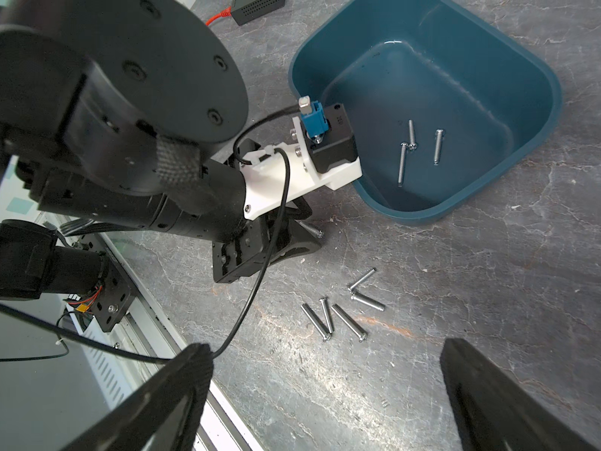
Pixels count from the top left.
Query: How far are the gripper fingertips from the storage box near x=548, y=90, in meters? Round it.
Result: 0.23
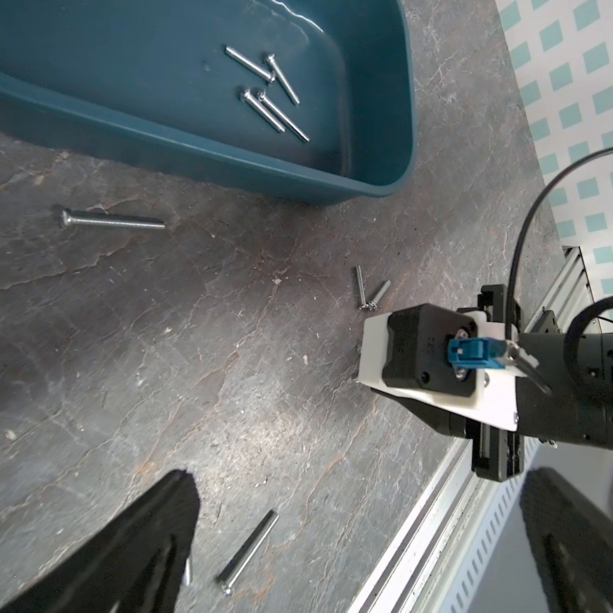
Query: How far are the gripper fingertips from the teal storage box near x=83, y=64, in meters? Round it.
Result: 0.22
